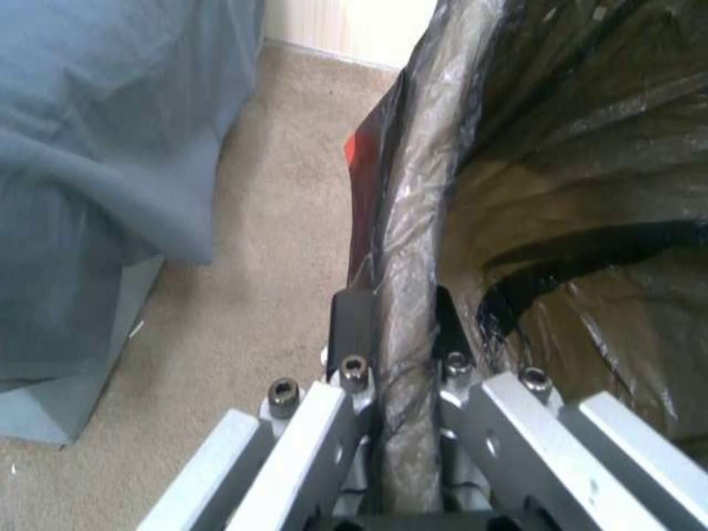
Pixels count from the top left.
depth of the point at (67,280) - 0.258 m.
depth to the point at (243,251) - 0.512 m.
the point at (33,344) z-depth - 0.249 m.
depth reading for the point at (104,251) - 0.287 m.
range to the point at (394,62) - 0.870 m.
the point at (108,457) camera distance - 0.359 m.
